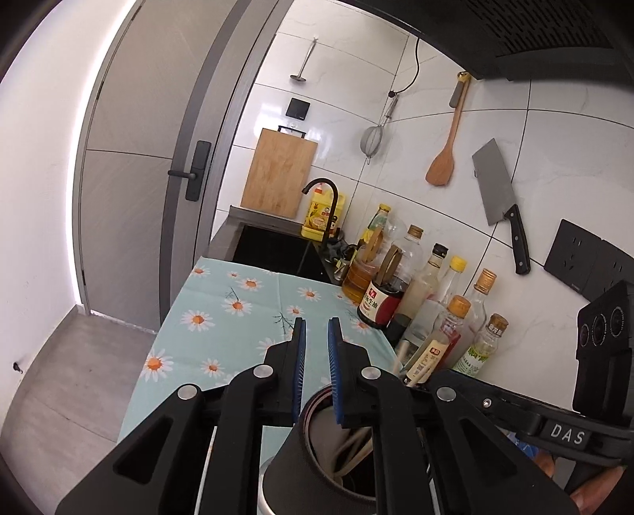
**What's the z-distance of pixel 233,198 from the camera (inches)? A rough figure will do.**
41 in

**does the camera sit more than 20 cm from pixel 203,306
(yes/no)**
yes

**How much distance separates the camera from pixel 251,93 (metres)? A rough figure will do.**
0.84 m

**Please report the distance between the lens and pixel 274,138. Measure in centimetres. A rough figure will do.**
93 cm

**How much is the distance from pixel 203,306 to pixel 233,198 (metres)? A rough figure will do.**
0.72 m

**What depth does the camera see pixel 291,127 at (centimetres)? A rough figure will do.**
94 cm

